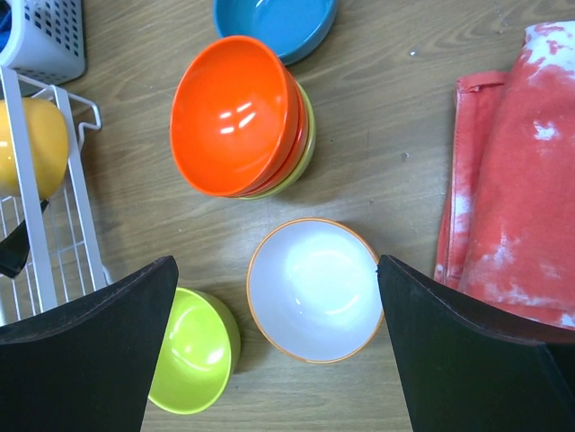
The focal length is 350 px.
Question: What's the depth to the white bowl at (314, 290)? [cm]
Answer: about 32 cm

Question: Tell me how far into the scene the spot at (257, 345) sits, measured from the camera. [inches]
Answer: about 14 in

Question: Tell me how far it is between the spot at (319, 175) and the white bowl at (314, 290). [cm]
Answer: about 11 cm

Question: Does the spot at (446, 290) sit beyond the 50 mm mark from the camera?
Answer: yes

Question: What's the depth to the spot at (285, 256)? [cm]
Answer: about 31 cm

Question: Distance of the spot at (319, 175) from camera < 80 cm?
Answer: yes

